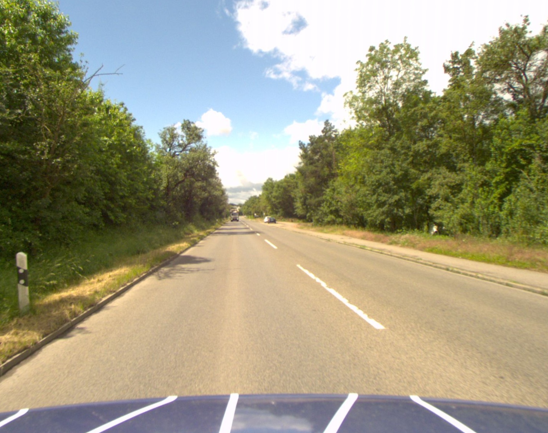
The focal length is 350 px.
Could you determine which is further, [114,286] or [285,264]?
[285,264]

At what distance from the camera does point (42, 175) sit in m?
9.21

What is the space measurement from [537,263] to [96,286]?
1153 centimetres

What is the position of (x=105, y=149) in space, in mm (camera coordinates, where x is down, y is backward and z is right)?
(-3458, -17353, -8812)

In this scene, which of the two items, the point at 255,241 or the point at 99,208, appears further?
the point at 255,241

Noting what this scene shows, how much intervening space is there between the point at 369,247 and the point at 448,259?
16.0 ft

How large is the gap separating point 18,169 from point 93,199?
277 inches

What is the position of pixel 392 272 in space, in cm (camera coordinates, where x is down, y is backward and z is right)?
(165, -1072, 338)

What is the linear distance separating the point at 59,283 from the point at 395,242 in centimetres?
1580

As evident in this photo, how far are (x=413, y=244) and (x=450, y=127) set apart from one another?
11557 millimetres

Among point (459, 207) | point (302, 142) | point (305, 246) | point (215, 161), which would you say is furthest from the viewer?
point (302, 142)

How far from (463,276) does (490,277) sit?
0.66m

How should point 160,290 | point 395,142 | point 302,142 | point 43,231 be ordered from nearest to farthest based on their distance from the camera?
point 160,290
point 43,231
point 395,142
point 302,142

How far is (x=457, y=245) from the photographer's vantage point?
14536mm

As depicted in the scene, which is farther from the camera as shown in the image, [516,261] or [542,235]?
[542,235]

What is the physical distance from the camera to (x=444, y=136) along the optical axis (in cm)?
2359

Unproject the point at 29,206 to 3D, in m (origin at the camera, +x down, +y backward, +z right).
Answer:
(-0.30, -9.40, -7.09)

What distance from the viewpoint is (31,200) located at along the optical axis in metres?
9.17

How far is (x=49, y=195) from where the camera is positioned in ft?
34.0

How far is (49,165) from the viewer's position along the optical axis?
9138 millimetres

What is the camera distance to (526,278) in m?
9.84

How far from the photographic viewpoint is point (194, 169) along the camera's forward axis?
29.3 meters

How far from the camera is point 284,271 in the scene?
1051cm
